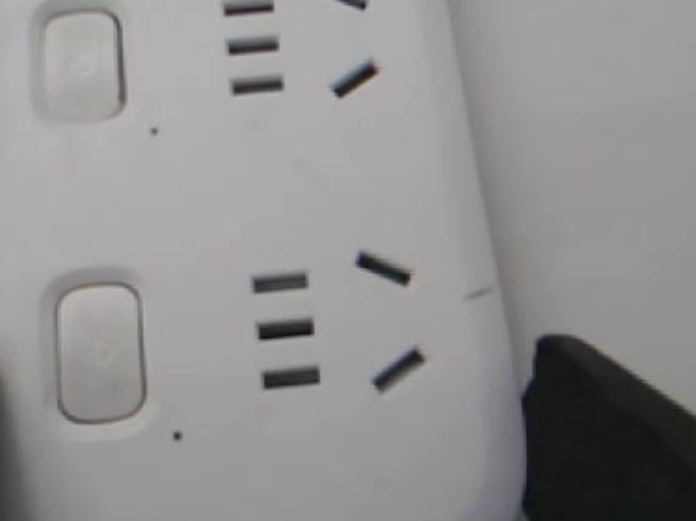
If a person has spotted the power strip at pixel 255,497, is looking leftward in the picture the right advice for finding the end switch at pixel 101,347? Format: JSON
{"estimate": "yes"}
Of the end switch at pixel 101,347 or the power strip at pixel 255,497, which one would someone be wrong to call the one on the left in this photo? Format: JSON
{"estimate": "the power strip"}
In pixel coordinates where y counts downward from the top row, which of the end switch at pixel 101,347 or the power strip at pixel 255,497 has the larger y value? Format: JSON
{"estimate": "the power strip"}
